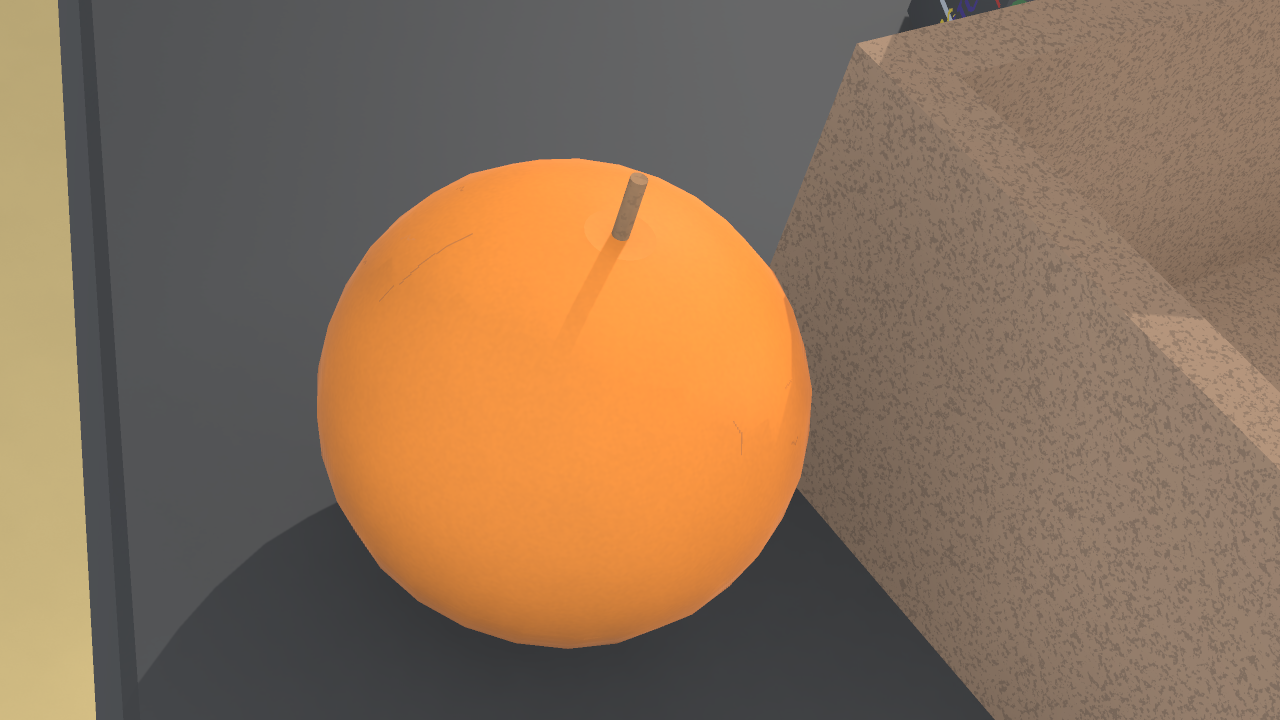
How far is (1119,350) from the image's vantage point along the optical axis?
0.35 metres

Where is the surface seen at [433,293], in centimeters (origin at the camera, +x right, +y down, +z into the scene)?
(-2.8, -0.9, 34.7)

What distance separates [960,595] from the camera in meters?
0.39

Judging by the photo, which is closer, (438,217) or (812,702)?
(438,217)

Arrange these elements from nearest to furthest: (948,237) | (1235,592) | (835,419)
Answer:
(1235,592) < (948,237) < (835,419)

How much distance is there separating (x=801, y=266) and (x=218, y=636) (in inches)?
4.23

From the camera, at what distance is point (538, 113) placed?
18.65 inches

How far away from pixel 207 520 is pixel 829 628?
0.317 ft

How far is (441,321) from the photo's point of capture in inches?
13.54

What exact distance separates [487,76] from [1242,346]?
0.15 metres

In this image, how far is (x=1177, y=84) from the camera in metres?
0.42

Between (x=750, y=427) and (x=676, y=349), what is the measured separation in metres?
0.02

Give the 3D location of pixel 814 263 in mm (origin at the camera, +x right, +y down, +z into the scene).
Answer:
(27, -15, 402)

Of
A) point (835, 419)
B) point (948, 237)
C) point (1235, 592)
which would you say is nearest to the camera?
point (1235, 592)

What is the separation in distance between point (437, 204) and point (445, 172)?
0.311 feet

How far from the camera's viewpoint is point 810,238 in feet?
1.32

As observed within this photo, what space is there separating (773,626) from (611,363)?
0.244 ft

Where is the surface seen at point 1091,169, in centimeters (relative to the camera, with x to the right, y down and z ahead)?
(7.5, -3.2, 42.8)

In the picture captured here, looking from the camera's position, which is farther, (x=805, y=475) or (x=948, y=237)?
(x=805, y=475)

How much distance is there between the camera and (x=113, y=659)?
0.37m

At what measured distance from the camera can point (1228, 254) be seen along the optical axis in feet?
1.59

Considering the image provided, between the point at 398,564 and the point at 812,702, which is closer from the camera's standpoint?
the point at 398,564

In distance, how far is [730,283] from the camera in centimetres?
35.5
